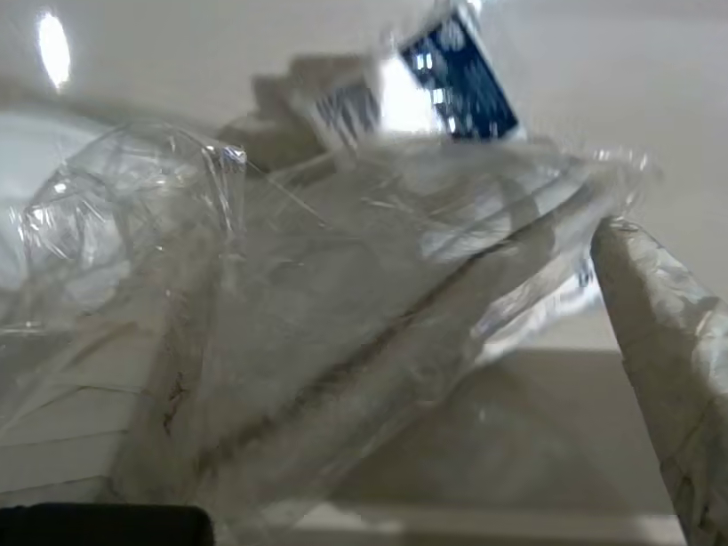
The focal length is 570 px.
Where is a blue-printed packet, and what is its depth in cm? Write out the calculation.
Position in the image: (426, 89)
Endpoints: (291, 101), (492, 52)
Size in the image = √((492 - 291)² + (101 - 52)²) = 207 px
Actual size ≈ 11.6 cm
Depth = focal length × actual size / size in the image = 570 × 11.6 / 207 = 31.9 cm
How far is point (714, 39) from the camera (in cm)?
30.6
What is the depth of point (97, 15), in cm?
31.6
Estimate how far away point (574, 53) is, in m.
0.313
